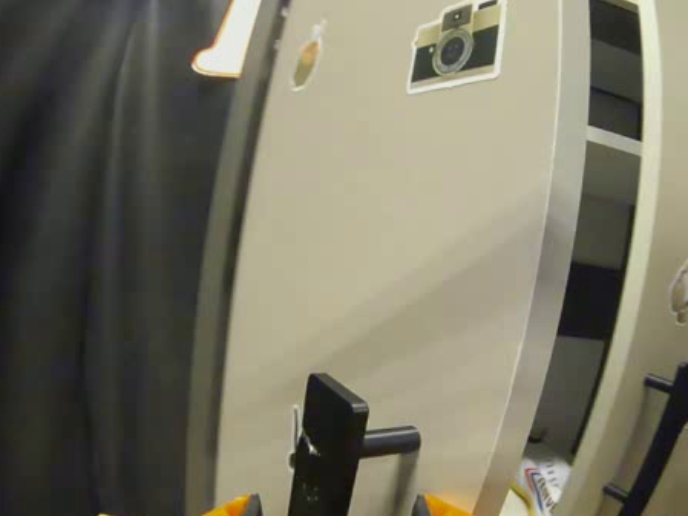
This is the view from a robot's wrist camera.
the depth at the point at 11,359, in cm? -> Approx. 61.2 cm
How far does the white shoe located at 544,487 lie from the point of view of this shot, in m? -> Approx. 0.432 m
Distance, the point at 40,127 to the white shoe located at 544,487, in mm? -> Approx. 888 mm
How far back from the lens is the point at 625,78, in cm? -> Approx. 55.0 cm
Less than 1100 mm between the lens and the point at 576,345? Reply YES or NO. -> YES
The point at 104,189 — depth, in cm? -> Approx. 78.6 cm
